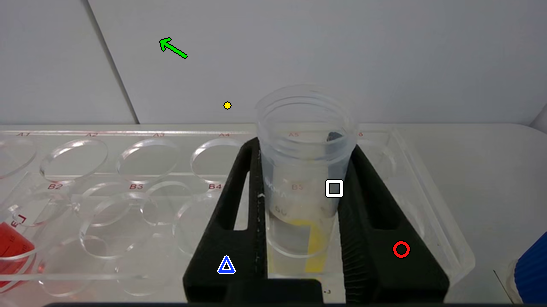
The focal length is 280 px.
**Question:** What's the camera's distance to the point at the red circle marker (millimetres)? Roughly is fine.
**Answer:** 73 millimeters

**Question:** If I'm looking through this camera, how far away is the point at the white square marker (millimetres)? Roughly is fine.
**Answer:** 104 millimeters

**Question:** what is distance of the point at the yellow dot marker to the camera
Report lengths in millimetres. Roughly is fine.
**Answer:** 262 millimeters

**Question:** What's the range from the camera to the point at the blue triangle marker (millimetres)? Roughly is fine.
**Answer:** 70 millimeters

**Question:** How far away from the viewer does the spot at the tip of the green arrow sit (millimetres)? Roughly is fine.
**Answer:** 219 millimeters

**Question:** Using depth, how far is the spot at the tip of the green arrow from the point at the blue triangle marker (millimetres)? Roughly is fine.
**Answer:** 205 millimeters

